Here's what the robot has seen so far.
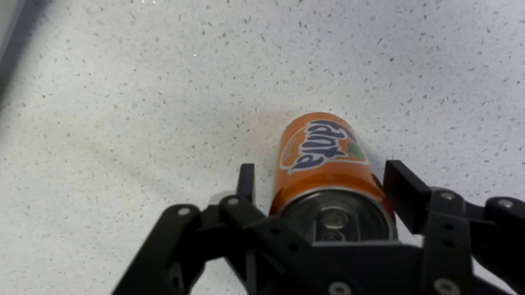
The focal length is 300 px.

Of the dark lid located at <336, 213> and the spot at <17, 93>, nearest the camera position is the dark lid located at <336, 213>.
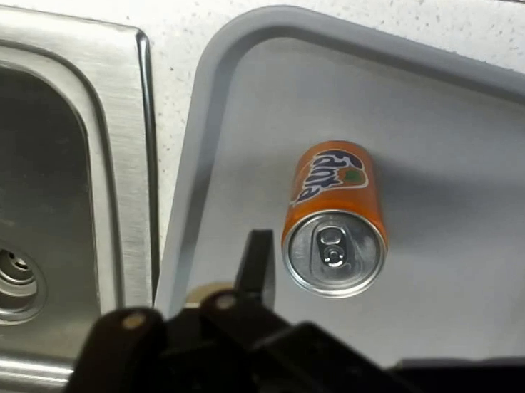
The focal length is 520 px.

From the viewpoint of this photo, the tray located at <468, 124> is 32.9 cm away.
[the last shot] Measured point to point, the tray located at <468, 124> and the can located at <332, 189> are 11.9 cm apart.
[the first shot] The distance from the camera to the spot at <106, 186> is 25.7 cm.
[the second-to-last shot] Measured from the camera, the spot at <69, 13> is 20.5 cm away.
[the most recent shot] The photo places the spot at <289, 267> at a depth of 27.0 cm.
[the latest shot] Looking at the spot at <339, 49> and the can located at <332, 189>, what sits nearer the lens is the can located at <332, 189>.
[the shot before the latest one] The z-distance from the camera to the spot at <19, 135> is 24.7 cm.
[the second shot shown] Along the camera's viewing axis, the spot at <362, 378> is 8.4 cm out.
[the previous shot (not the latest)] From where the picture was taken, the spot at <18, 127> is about 24.4 cm away.
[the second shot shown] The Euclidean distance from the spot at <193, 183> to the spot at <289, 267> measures 11.3 cm.
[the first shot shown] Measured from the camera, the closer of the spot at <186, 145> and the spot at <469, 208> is the spot at <469, 208>.
